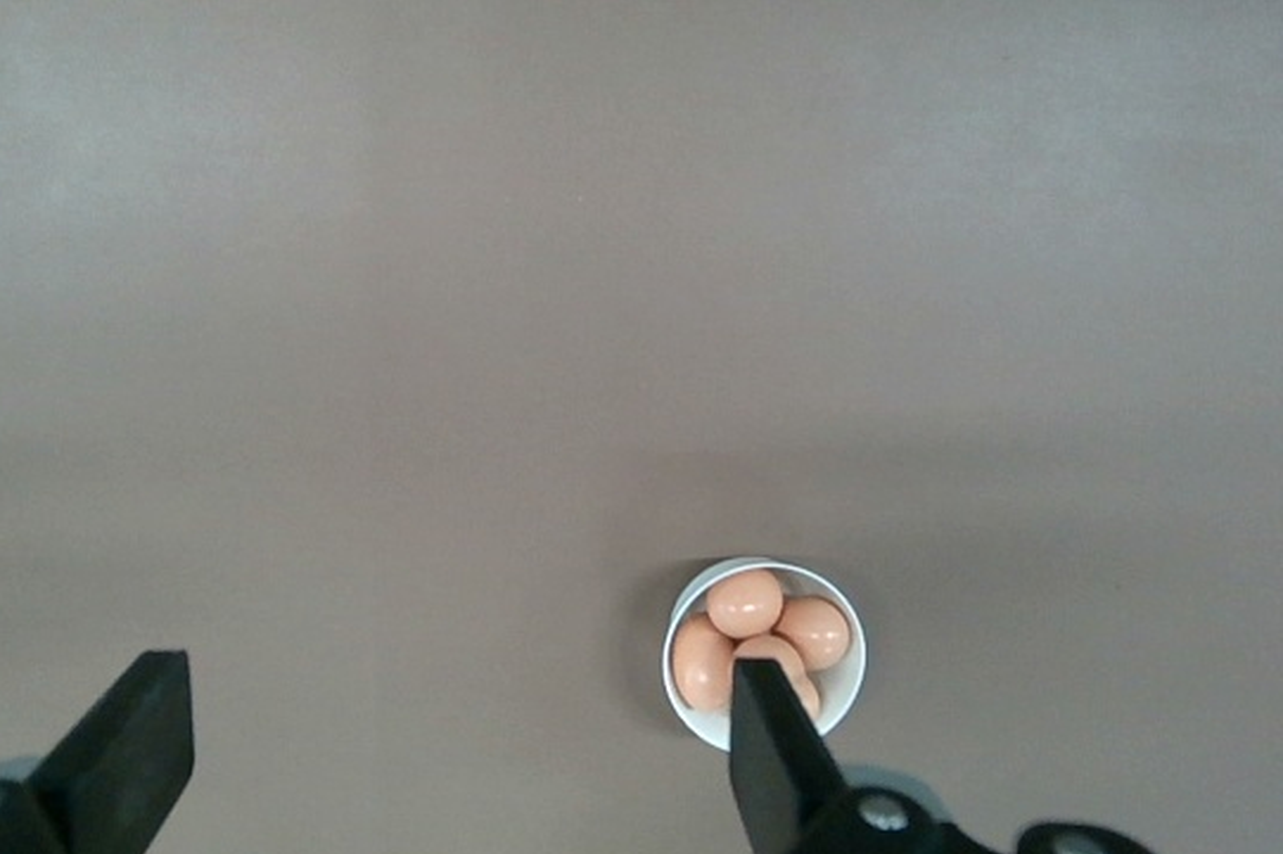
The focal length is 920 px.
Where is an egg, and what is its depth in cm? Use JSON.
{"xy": [743, 606], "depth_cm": 51.6}
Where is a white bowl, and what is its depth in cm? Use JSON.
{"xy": [838, 684], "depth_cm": 52.9}
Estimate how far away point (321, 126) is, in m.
0.536
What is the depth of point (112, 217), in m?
0.542
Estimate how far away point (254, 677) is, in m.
0.574
